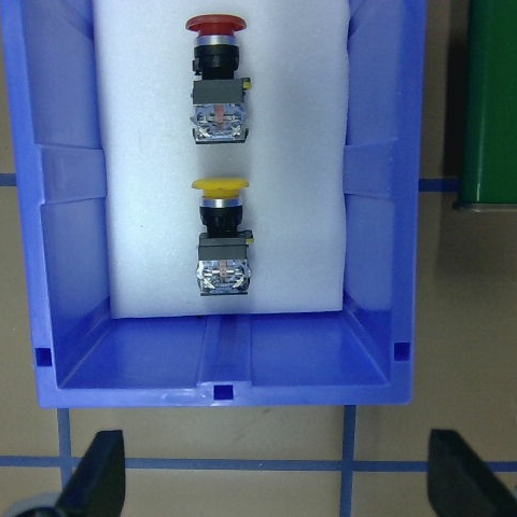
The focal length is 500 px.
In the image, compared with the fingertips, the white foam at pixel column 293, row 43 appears higher.
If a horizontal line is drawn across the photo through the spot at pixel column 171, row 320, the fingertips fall below it.
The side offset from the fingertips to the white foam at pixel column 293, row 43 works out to 2.1 centimeters right.
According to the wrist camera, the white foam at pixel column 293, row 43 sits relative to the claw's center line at 18.3 centimeters up.
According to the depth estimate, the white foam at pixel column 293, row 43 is 33.7 centimeters from the camera.
